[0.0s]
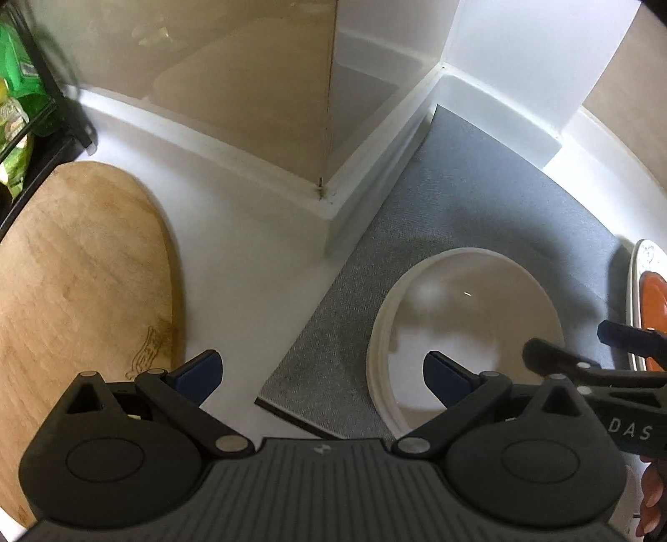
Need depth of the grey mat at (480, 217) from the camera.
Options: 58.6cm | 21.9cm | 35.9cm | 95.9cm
21.9cm
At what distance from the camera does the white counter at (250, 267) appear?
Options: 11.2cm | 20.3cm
20.3cm
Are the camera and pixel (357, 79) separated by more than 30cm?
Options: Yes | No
No
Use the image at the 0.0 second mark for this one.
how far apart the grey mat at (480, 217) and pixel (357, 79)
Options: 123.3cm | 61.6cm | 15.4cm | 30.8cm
15.4cm
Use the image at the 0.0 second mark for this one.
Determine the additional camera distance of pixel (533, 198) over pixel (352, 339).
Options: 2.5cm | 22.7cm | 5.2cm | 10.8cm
5.2cm
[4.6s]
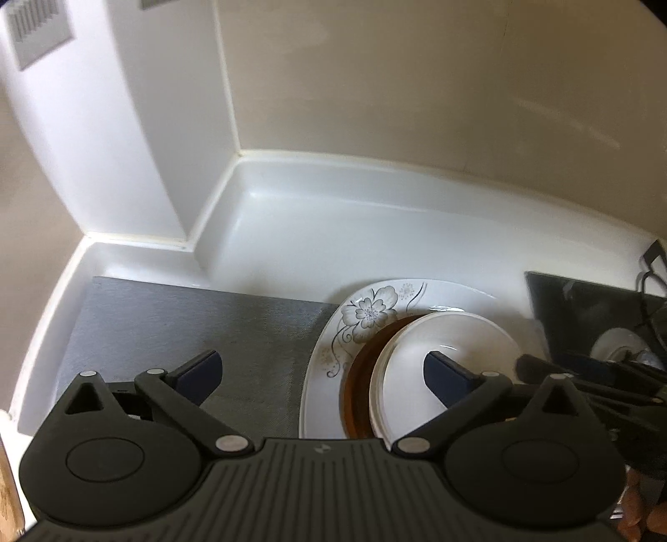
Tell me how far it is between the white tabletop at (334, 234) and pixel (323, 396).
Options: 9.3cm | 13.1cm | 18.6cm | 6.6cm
18.6cm
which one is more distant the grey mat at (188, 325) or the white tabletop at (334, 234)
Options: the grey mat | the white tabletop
the white tabletop
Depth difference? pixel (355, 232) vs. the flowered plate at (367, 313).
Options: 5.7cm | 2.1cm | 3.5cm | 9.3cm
9.3cm
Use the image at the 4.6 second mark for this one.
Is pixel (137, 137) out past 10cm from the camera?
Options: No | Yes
Yes
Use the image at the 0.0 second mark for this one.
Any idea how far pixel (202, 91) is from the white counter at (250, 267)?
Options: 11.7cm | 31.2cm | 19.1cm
11.7cm
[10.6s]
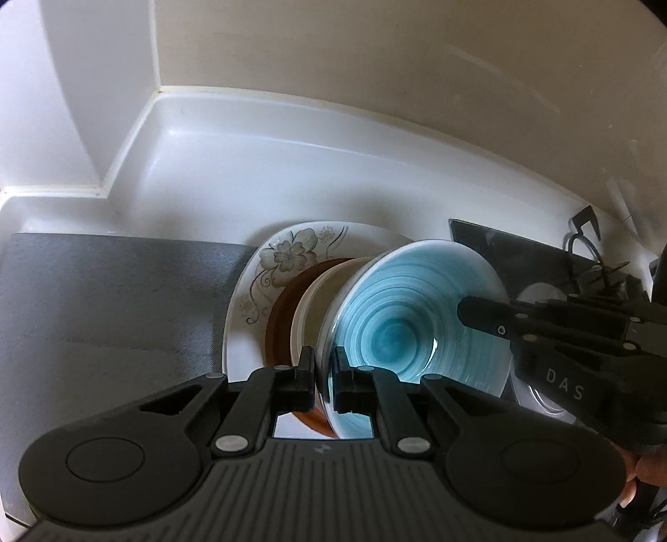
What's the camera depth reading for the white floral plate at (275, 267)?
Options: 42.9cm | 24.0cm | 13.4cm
24.0cm
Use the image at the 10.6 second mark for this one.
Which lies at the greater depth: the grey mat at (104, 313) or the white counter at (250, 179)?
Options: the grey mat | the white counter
the white counter
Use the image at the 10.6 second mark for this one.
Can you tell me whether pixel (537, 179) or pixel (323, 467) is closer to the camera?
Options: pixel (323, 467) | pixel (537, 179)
pixel (323, 467)
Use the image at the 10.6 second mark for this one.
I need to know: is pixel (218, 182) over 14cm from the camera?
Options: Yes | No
Yes
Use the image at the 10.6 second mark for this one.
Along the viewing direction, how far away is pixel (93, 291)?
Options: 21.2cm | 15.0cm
21.2cm
